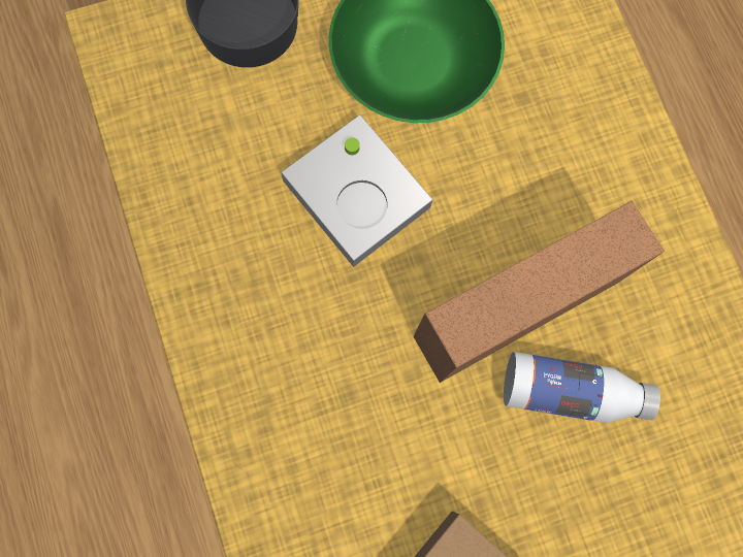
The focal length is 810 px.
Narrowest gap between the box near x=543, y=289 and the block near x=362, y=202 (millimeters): 82 millimeters
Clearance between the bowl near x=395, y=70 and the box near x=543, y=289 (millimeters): 152 millimeters
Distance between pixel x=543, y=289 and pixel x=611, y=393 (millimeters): 120 millimeters
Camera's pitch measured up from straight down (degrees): 13°
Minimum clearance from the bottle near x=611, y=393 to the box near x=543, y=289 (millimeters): 8 millimeters
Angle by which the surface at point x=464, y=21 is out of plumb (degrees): 54°
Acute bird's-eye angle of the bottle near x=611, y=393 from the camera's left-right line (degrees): 9°
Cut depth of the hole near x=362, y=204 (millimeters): 6 millimeters
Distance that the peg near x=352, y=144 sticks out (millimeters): 9 millimeters
